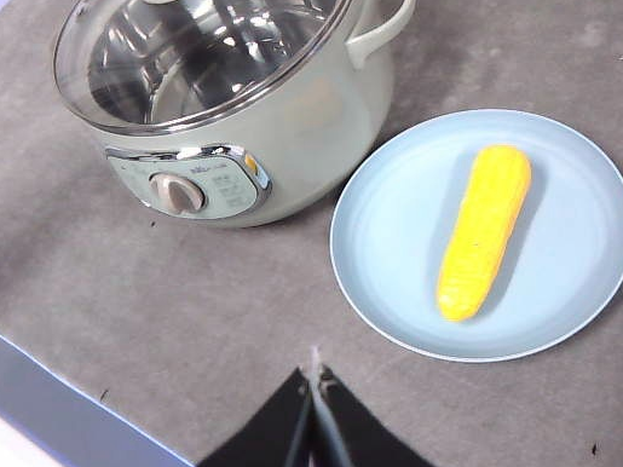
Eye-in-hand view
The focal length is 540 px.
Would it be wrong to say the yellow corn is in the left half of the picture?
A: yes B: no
A
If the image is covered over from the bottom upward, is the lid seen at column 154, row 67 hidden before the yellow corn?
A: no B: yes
A
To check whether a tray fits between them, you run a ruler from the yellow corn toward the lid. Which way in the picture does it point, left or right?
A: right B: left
B
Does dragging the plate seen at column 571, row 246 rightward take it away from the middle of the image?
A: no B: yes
B
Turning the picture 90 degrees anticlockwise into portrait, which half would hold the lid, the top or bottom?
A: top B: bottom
B
